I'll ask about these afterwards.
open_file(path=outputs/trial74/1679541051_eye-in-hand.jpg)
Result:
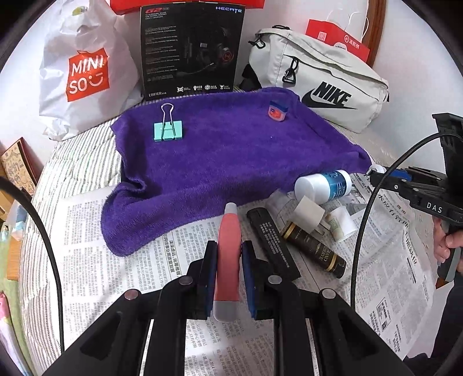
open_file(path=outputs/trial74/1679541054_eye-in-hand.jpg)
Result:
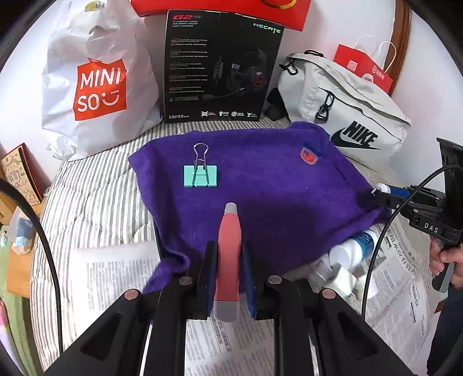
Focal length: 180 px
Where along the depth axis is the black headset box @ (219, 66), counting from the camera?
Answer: 253 mm
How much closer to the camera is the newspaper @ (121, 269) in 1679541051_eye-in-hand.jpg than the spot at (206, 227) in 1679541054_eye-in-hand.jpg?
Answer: 59 mm
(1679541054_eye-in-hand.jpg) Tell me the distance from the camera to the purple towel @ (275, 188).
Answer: 242 mm
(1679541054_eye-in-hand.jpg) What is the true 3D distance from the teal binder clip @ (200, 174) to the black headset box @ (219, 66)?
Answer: 212 mm
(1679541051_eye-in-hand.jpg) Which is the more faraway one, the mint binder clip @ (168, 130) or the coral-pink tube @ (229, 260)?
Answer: the mint binder clip
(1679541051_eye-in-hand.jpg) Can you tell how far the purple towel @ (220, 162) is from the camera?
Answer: 217 mm
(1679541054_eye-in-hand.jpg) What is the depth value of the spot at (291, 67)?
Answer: 304 mm
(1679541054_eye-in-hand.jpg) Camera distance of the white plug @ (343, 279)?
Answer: 147 mm
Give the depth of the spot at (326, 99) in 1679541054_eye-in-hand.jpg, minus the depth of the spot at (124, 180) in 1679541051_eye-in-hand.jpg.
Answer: 120 mm
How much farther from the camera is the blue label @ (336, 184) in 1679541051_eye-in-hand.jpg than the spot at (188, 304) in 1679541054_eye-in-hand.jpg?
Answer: 112 mm
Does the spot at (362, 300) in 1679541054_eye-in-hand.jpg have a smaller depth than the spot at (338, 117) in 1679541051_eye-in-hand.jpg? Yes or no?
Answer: yes
